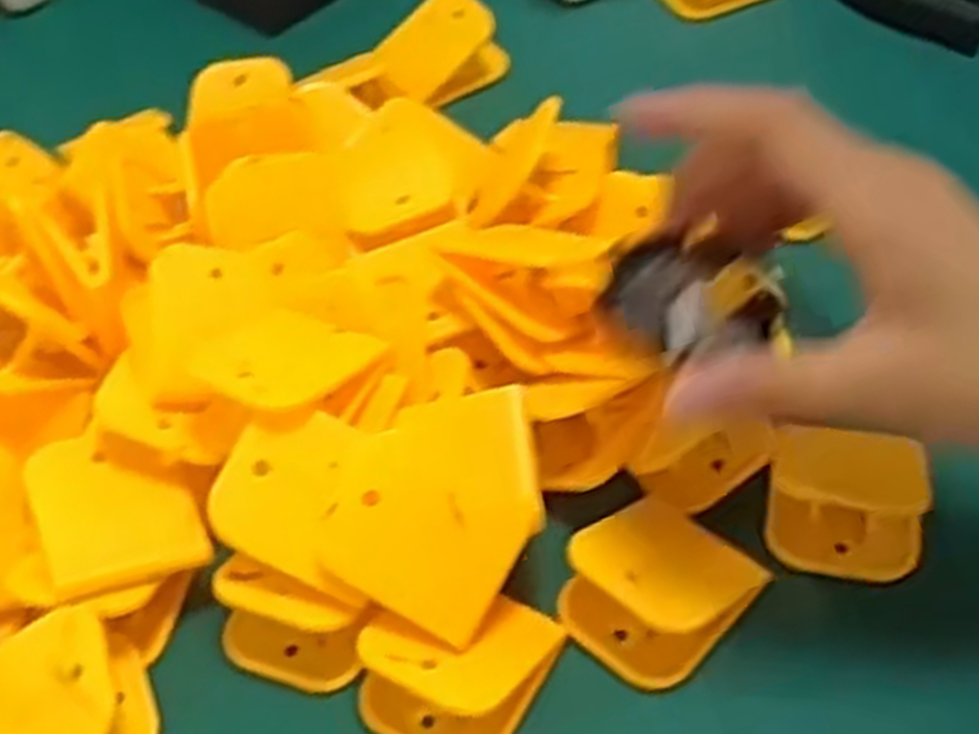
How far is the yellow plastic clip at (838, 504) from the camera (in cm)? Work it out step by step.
Edges: (766, 504), (931, 504)
Physical size ≈ 5.2 cm
Size in pixels = 931 - 766 = 165 px
Focal length ≈ 1210 px
Depth = focal length · physical size / size in pixels = 1210 · 5.2 / 165 = 38.1 cm
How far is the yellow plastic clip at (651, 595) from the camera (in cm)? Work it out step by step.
Edges: (572, 536), (710, 651)
Physical size ≈ 5.5 cm
Size in pixels = √((710 - 572)² + (651 - 536)²) = 180 px
Depth = focal length · physical size / size in pixels = 1210 · 5.5 / 180 = 37.0 cm
